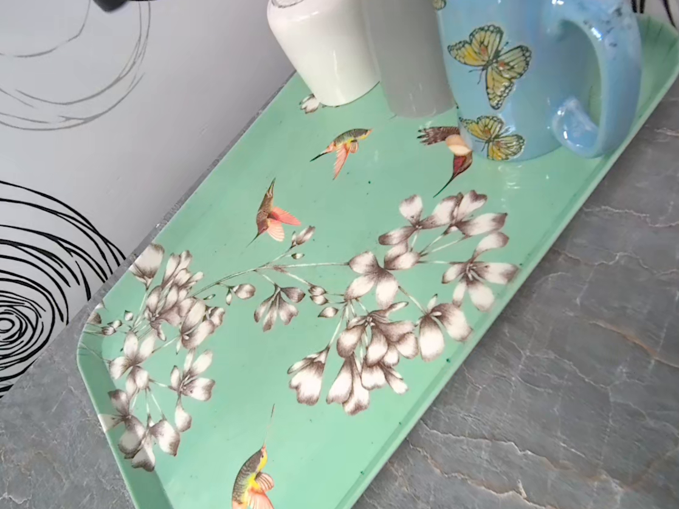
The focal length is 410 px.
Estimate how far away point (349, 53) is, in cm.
34.1
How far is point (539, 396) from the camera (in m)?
0.214
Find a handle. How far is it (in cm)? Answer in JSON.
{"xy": [586, 5], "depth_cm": 18.2}
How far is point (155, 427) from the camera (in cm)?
31.6
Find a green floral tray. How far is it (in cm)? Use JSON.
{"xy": [270, 355], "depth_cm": 29.6}
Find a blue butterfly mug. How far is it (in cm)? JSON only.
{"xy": [530, 16], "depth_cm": 19.7}
